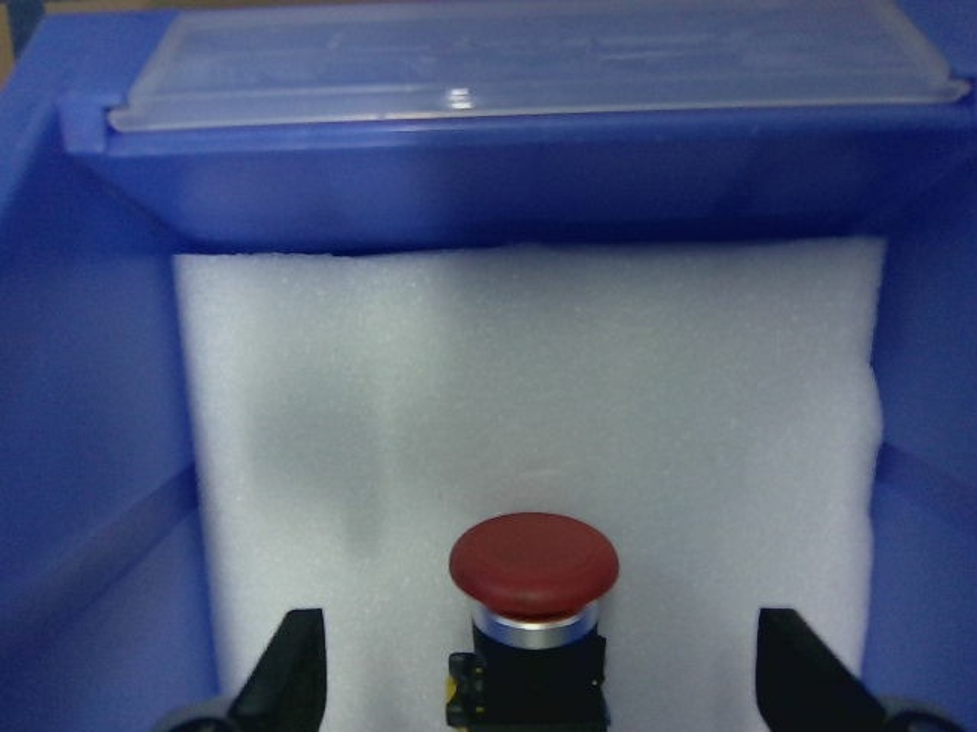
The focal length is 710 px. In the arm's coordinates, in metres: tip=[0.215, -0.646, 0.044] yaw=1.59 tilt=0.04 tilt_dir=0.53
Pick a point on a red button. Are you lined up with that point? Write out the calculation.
Red button: at (535, 569)
Spot straight below the gripper: (547, 622)
Offset right in the image ≈ -0.003 m
Offset up in the image ≈ 0.014 m
Image right, in the arm's axes = (cos(yaw), sin(yaw)) = (cos(1.59), sin(1.59)) = (-0.019, 1.000)
Image up, in the arm's axes = (-sin(yaw), cos(yaw)) = (-1.000, -0.019)
Move = offset right × image right + offset up × image up = -0.003 × (-0.019, 1.000) + 0.014 × (-1.000, -0.019) = (-0.014, -0.003) m
New position = tip + move = (0.215, -0.646) + (-0.014, -0.003) = (0.201, -0.649) m
Distance to move = √((-0.014)² + (-0.003)²) = 0.014 m
Lined up (within 0.02 m)? 0.014 < 0.02, so yes
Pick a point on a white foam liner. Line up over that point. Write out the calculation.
White foam liner: at (535, 368)
Spot straight below the gripper: (547, 622)
Offset right in the image ≈ -0.001 m
Offset up in the image ≈ 0.055 m
Image right, in the arm's axes = (cos(yaw), sin(yaw)) = (cos(1.59), sin(1.59)) = (-0.019, 1.000)
Image up, in the arm's axes = (-sin(yaw), cos(yaw)) = (-1.000, -0.019)
Move = offset right × image right + offset up × image up = -0.001 × (-0.019, 1.000) + 0.055 × (-1.000, -0.019) = (-0.055, -0.002) m
New position = tip + move = (0.215, -0.646) + (-0.055, -0.002) = (0.160, -0.648) m
Distance to move = √((-0.055)² + (-0.002)²) = 0.055 m
Lined up already (within 0.02 m)? 0.055 ≥ 0.02, so no
